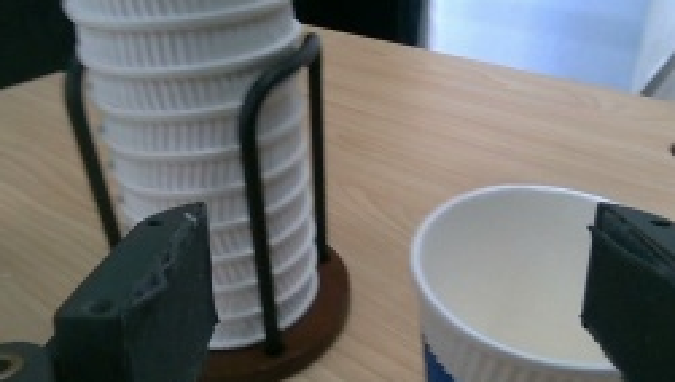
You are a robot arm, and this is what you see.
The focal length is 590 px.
Depth estimate for the spot at column 259, row 267, please.
8.5 in
Estimate the camera's range to the spot at column 332, row 170.
15.6 in
What distance is the spot at column 33, row 321 from the camera at?
11.1 in
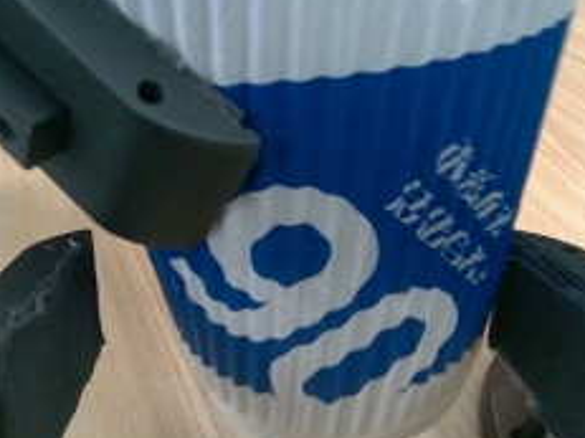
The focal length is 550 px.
Depth estimate for the spot at column 84, row 259, please.
3.3 in
Estimate the camera's range to the spot at column 229, row 221.
2.5 in
What distance is the spot at column 193, row 294 from the camera at?
3.0 in
